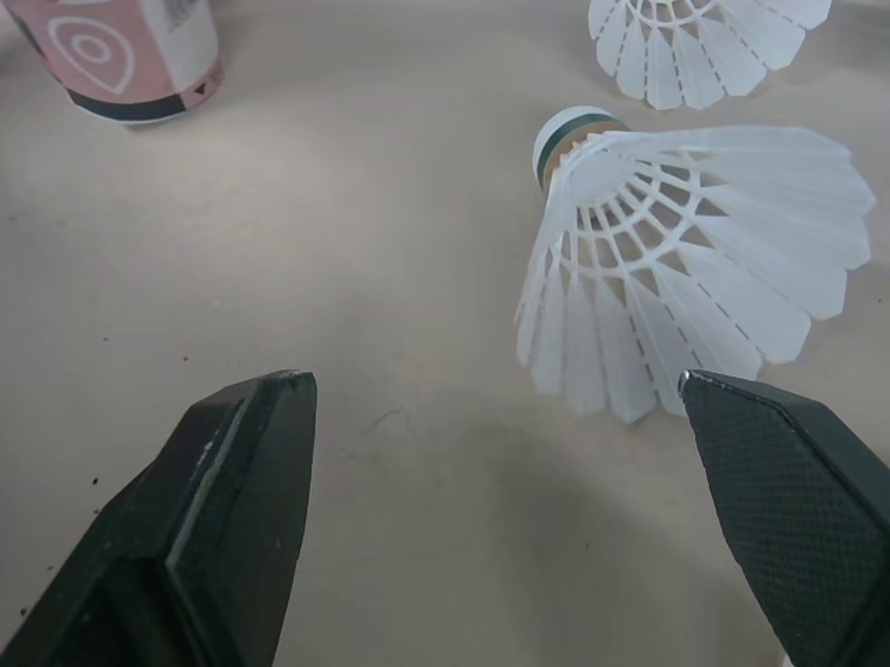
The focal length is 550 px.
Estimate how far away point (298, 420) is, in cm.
8.7
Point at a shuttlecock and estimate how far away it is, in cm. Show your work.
Position in the image: (693, 249)
Endpoints: (532, 256), (844, 289)
Span in pixels = sqrt((844 - 532)^2 + (289 - 256)^2) = 314 px
Physical span ≈ 7.2 cm
Distance = focal length * physical span / span in pixels = 550 * 7.2 / 314 = 12.6 cm
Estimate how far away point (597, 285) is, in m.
0.139
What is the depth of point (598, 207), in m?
0.149
